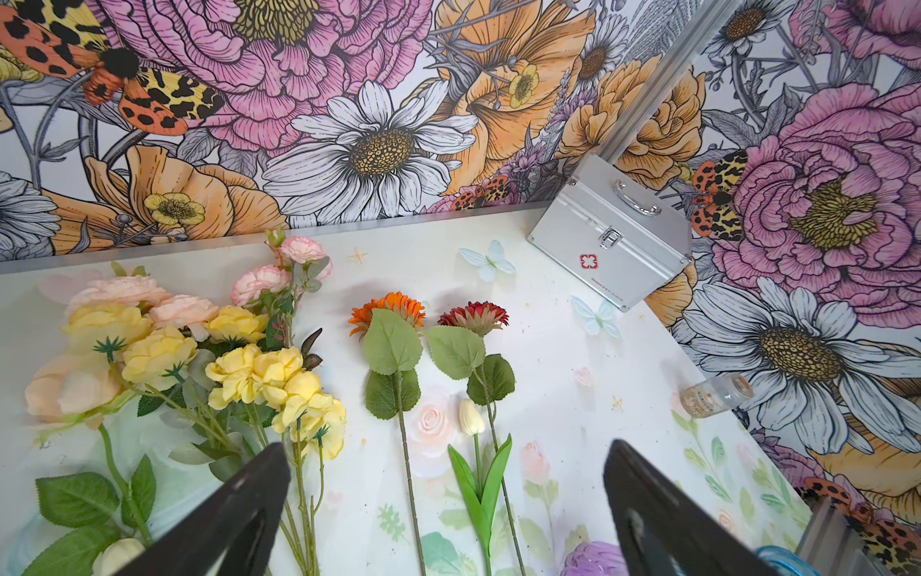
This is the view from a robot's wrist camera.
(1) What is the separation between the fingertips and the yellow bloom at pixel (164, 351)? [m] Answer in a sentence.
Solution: The separation between the fingertips and the yellow bloom at pixel (164, 351) measures 0.339 m.
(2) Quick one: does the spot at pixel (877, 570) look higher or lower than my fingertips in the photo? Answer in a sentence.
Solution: The spot at pixel (877, 570) is lower in the photo.
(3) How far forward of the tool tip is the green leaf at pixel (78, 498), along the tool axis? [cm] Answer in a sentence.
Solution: Ignoring sideways offset, the green leaf at pixel (78, 498) is ahead of the fingertips along the approach axis by 10.2 cm.
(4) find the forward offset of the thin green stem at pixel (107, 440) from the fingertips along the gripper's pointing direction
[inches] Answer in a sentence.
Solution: Moving straight along its axis, the tool tip reaches the level of the thin green stem at pixel (107, 440) after 5.6 in.
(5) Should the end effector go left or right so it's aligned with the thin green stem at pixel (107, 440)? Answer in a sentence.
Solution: In the photo, the thin green stem at pixel (107, 440) is found to the left of the gripper.
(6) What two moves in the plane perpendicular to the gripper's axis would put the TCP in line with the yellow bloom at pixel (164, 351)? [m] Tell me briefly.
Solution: Go 0.268 m left and 0.105 m down.
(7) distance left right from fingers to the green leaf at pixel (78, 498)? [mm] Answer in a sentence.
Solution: Taken left-right from the claw, the green leaf at pixel (78, 498) is located 314 mm left.
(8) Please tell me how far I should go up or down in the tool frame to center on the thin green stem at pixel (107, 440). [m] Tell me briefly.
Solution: Go 0.173 m down.
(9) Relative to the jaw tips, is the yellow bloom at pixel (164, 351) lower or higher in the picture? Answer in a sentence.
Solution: In the picture, the yellow bloom at pixel (164, 351) appears higher than the jaw tips.
